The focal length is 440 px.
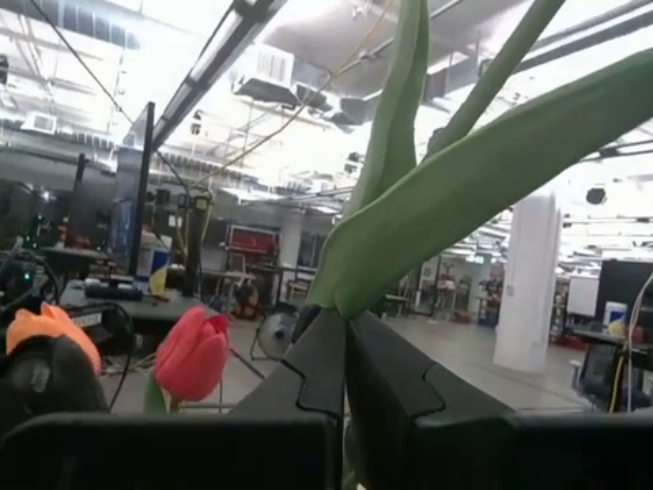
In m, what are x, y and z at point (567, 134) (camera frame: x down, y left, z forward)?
(-0.023, -0.051, 0.096)

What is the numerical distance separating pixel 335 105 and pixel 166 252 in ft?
10.584

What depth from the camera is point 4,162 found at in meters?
4.180

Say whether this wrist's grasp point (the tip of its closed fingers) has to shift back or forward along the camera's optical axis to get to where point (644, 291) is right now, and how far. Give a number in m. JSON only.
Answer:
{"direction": "forward", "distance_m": 2.601}

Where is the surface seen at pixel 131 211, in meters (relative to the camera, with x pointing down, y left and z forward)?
(-0.085, 0.498, 1.094)

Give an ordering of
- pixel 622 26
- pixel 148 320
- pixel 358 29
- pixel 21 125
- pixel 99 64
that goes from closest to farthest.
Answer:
pixel 148 320, pixel 622 26, pixel 358 29, pixel 99 64, pixel 21 125

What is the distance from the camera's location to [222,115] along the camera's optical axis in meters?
4.854

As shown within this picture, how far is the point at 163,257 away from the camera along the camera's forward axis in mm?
1490

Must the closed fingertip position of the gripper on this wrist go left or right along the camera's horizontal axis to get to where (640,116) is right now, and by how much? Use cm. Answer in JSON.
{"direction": "right", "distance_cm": 6.1}

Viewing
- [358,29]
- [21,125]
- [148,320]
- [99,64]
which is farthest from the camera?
[21,125]

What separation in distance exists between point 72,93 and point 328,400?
17.842 feet

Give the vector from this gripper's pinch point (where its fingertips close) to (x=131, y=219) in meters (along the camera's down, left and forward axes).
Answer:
(-0.082, 0.496, 0.972)

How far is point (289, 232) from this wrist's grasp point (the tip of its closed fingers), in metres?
5.132

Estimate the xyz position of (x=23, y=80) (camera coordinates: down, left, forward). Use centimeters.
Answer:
(-171.1, 315.9, 438.4)

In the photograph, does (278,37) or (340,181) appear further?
(340,181)

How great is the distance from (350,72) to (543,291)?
308.1 centimetres

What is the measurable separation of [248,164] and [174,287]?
3570 millimetres

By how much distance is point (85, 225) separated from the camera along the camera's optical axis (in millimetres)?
3521

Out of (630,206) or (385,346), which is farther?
(630,206)

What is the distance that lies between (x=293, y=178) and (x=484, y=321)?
9.579 ft

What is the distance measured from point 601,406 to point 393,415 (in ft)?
12.650

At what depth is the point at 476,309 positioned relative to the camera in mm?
5510

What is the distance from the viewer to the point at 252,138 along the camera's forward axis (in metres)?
5.017

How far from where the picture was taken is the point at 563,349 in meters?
5.685

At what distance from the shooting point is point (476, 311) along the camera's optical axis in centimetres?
550.8

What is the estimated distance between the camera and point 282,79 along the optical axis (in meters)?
3.563

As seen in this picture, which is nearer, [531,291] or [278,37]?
[278,37]
